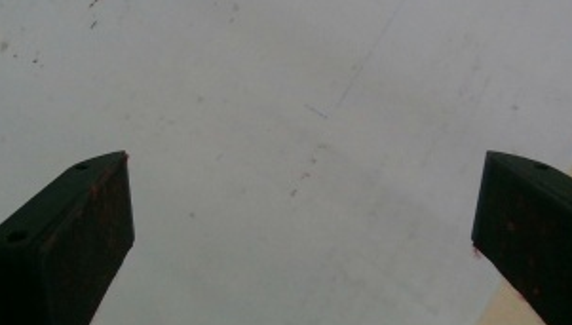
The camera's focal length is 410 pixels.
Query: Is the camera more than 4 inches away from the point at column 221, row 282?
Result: yes
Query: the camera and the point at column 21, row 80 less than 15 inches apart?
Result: yes
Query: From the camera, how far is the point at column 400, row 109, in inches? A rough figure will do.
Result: Estimated at 9 inches.
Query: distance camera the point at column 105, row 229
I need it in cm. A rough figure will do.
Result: The depth is 8 centimeters.
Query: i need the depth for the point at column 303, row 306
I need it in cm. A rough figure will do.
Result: I'd estimate 22 centimeters.
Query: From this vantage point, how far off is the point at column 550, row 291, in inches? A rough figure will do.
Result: I'd estimate 3 inches.
